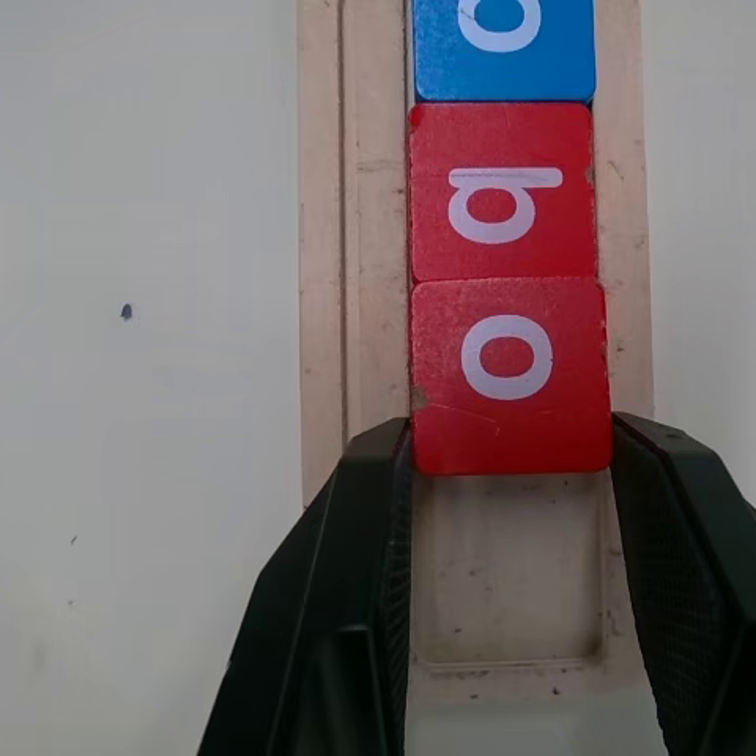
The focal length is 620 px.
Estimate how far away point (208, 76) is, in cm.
11.5
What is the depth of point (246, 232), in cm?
11.4
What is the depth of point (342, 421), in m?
0.112
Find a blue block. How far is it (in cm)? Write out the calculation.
Location: (529, 54)
Edges: (415, 51), (594, 51)
Size in pixels = 594 - 415 = 179 px
Physical size: about 3.0 cm
Distance = focal length * physical size / size in pixels = 620 * 3.0 / 179 = 10.4 cm
